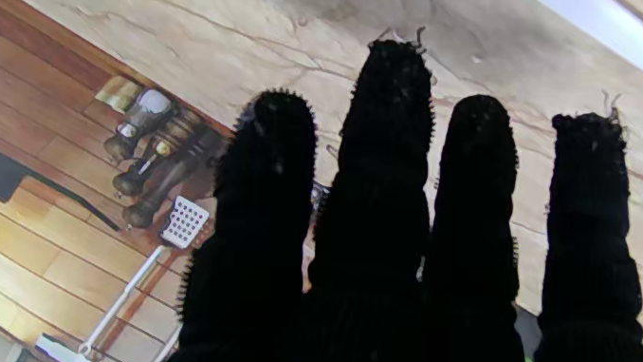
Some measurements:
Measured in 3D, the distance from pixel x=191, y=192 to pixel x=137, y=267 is 0.086m.
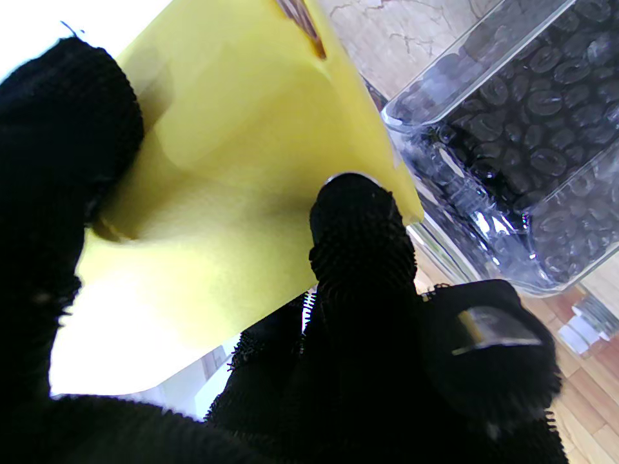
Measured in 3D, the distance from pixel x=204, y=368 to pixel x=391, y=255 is 0.692m.
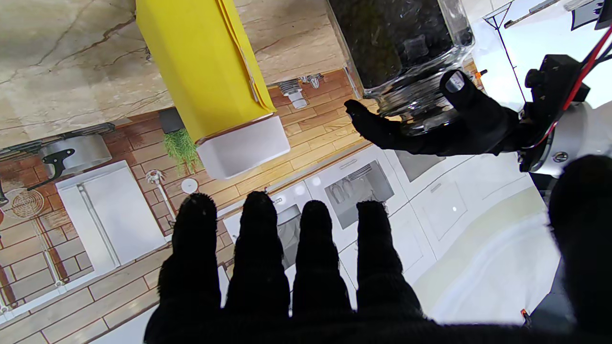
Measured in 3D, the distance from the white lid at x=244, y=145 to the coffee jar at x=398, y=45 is 0.150m.
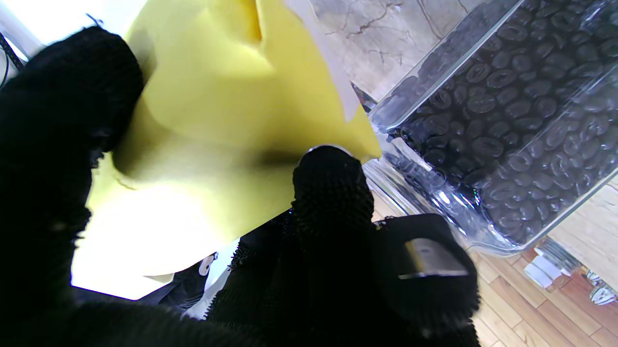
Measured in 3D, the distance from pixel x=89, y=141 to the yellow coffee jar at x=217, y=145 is 0.033m.
